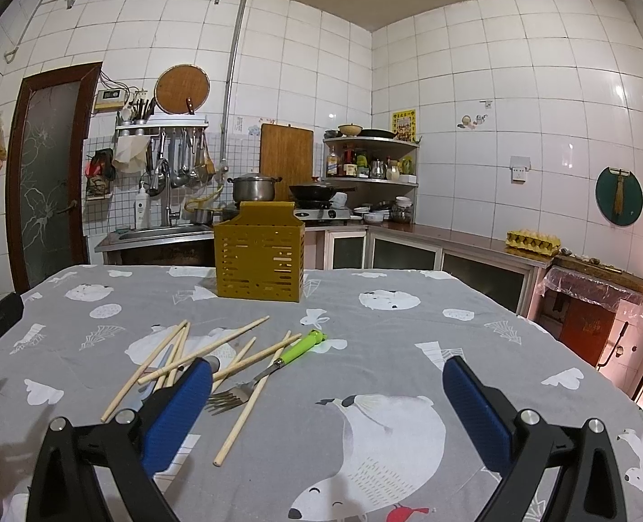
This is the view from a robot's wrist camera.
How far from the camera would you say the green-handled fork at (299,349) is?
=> ~312 mm.
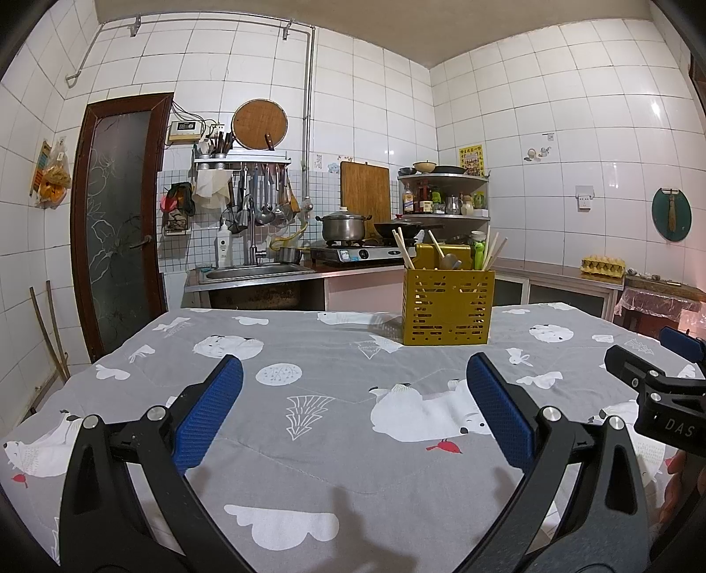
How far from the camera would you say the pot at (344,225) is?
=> ~1469 mm.
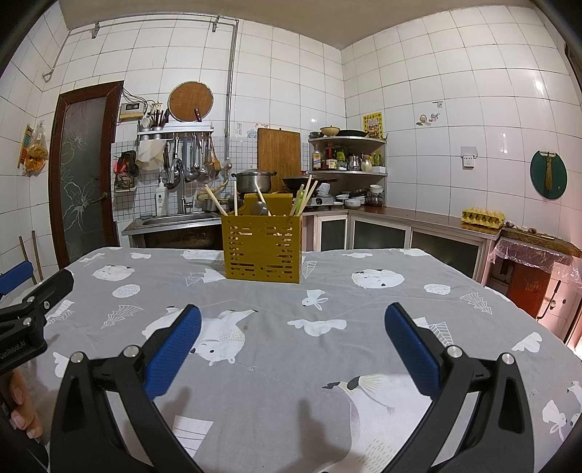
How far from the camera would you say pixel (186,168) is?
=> ~1474 mm.
